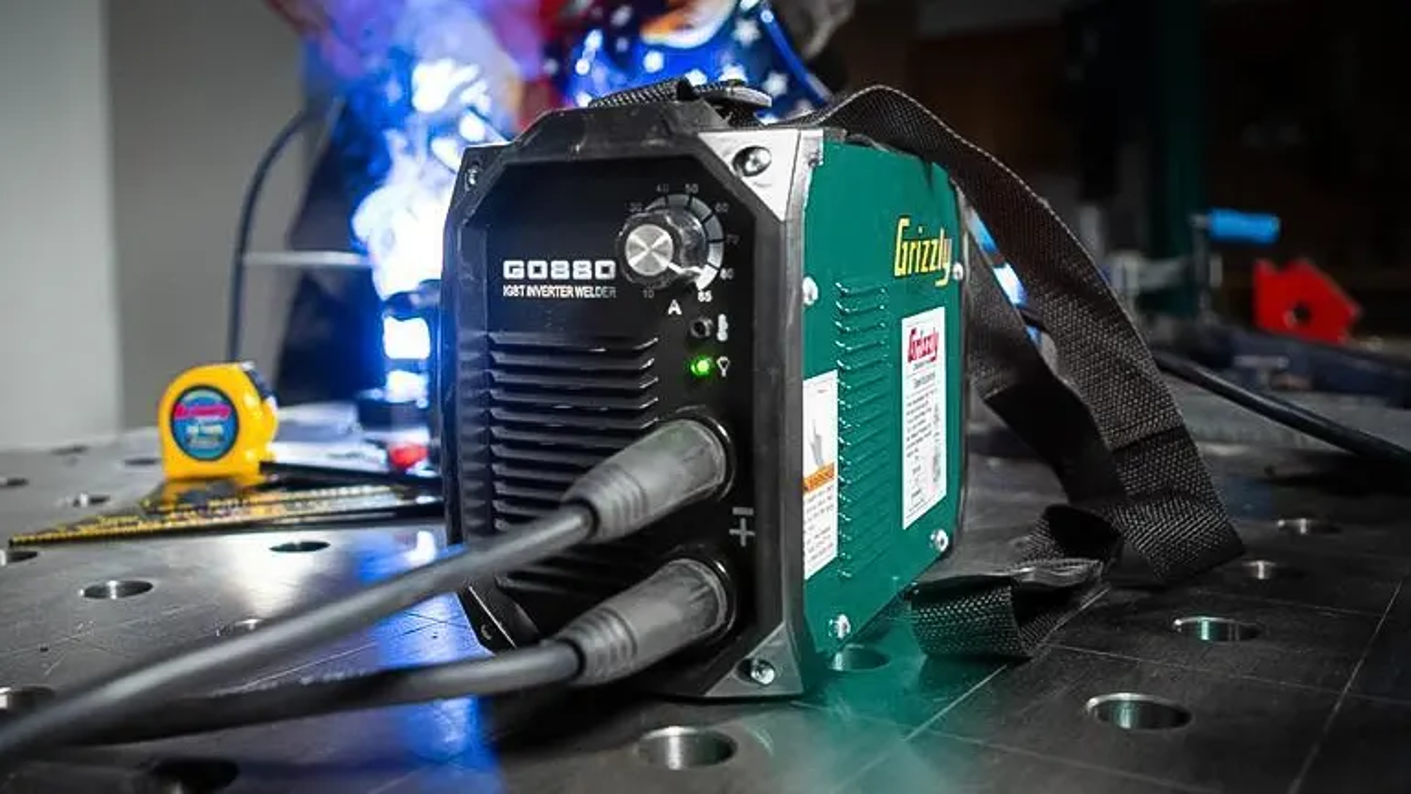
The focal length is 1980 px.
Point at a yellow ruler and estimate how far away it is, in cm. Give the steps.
Pixel: (245, 511)
Opposite edges: (10, 541), (436, 497)
Size in pixels = √((436 - 10)² + (541 - 497)²) = 428 px
True size ≈ 19.4 cm
Distance = focal length · true size / size in pixels = 1980 · 19.4 / 428 = 89.7 cm
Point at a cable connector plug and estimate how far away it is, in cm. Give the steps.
Pixel: (649, 622)
Opposite edges: (581, 657), (724, 583)
Size in pixels = √((724 - 581)² + (657 - 583)²) = 161 px
True size ≈ 4.9 cm
Distance = focal length · true size / size in pixels = 1980 · 4.9 / 161 = 60.3 cm
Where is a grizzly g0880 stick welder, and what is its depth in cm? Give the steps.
Pixel: (781, 370)
Opposite edges: (445, 276), (1222, 513)
Size in pixels = √((1222 - 445)² + (513 - 276)²) = 812 px
True size ≈ 26.1 cm
Distance = focal length · true size / size in pixels = 1980 · 26.1 / 812 = 63.6 cm
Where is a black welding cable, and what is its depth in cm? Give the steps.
Pixel: (519, 669)
Opposite edges: (83, 741), (728, 609)
Size in pixels = √((728 - 83)² + (741 - 609)²) = 658 px
True size ≈ 19.1 cm
Distance = focal length · true size / size in pixels = 1980 · 19.1 / 658 = 57.5 cm
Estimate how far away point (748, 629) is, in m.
0.62
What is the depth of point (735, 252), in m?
0.61
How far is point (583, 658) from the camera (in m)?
0.58
